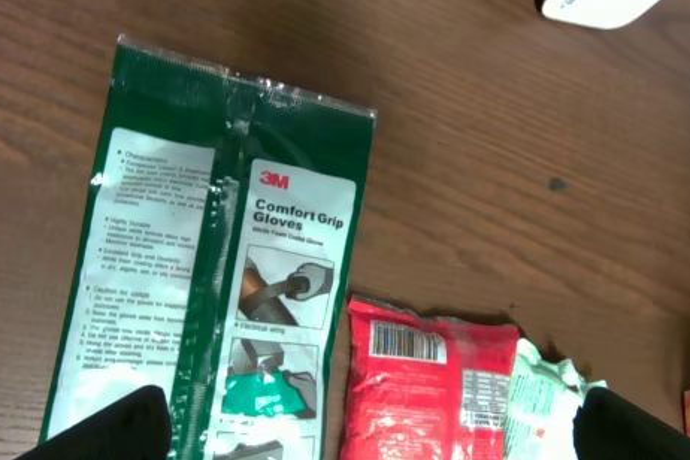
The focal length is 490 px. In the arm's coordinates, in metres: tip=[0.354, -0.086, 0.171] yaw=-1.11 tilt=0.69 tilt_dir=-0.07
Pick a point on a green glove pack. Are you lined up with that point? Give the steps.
Green glove pack: at (232, 165)
Where the gripper would land if it went straight down: (241, 347)
Offset right in the picture ≈ -0.009 m
Offset up in the picture ≈ 0.094 m
Picture right, in the arm's axes = (cos(yaw), sin(yaw)) = (cos(-1.11), sin(-1.11)) = (0.445, -0.896)
Picture up, in the arm's axes = (-sin(yaw), cos(yaw)) = (0.896, 0.445)
Move = offset right × picture right + offset up × picture up = -0.009 × (0.445, -0.896) + 0.094 × (0.896, 0.445) = (0.080, 0.050) m
Target = tip + move = (0.354, -0.086) + (0.080, 0.050) = (0.434, -0.036) m
Length of the move = √(0.080² + 0.050²) = 0.094 m
Lined up (within 0.02 m)? 0.094 ≥ 0.02, so no
